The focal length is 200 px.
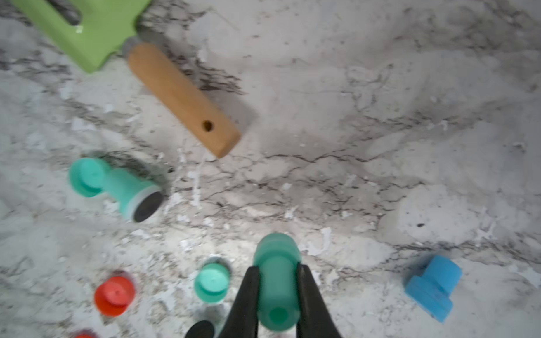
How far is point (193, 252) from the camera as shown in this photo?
156mm

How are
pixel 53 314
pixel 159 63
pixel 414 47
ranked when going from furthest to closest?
pixel 53 314, pixel 414 47, pixel 159 63

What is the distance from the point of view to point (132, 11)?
0.13 meters

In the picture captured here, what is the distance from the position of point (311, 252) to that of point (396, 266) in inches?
2.78

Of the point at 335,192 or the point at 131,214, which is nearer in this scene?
the point at 131,214

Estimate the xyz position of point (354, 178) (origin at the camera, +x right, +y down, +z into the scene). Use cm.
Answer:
(6.5, 0.7, 15.0)

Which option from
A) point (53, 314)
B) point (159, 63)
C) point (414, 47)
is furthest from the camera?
point (53, 314)

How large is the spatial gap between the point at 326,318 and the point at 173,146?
136mm

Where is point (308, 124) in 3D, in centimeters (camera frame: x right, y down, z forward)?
(2.8, -3.1, 14.5)

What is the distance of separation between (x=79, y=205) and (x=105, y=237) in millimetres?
30

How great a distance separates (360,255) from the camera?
0.517 feet

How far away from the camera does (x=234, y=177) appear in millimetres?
149

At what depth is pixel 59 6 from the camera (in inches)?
5.30

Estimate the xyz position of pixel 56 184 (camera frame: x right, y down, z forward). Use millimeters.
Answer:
(-161, 10, 149)

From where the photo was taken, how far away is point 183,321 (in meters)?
0.16

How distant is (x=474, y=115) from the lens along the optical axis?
0.15m

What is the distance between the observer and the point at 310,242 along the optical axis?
0.15 meters

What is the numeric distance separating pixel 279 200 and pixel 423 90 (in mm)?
132

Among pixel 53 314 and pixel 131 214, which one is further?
pixel 53 314

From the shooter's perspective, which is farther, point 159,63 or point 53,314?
point 53,314

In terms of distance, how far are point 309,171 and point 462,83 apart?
0.13 meters

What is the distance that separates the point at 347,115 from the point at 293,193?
6.8 centimetres

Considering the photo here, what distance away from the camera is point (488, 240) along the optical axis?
158mm
